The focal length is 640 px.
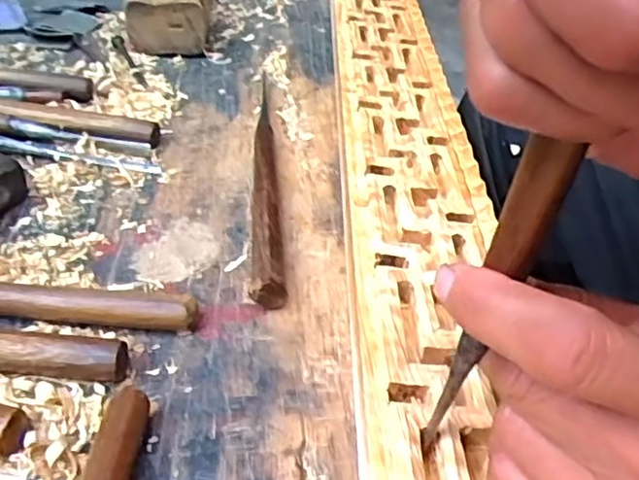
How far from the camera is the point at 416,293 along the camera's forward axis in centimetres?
30.2

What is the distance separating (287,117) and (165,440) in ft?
0.919

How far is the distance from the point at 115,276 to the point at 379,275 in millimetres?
139

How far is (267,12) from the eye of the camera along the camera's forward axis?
2.128ft

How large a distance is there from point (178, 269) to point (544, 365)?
0.225 m

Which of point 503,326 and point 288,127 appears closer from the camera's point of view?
point 503,326

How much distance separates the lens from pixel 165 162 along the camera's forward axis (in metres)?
0.420

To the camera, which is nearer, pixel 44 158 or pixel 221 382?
pixel 221 382

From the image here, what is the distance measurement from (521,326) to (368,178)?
0.216 m

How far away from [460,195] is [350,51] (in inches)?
8.15

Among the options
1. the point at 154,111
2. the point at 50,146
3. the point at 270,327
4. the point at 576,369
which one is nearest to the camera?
the point at 576,369

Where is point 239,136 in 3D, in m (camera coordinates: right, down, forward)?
(-0.057, -0.074, 0.455)

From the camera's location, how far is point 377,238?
1.099 feet

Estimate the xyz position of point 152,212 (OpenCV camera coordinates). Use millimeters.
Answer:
(-99, -16, 380)

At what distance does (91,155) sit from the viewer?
416mm

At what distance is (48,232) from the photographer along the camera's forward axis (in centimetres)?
35.9

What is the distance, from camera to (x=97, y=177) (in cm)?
40.2

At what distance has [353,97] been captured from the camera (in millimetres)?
460

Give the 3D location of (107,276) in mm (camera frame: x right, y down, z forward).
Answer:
(-112, 19, 337)

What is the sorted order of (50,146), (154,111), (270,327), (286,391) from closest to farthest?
1. (286,391)
2. (270,327)
3. (50,146)
4. (154,111)

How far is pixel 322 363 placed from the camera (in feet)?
0.989

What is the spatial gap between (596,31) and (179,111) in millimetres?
397

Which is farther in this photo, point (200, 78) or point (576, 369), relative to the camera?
point (200, 78)
